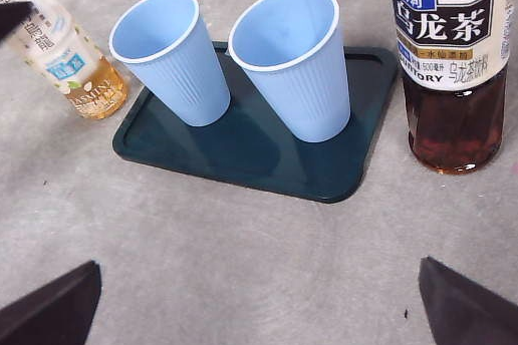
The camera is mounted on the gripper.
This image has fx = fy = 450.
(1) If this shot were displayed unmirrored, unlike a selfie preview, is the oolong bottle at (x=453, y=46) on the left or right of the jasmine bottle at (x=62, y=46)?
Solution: Right.
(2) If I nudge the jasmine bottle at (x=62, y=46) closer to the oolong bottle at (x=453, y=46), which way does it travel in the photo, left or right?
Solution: Right.
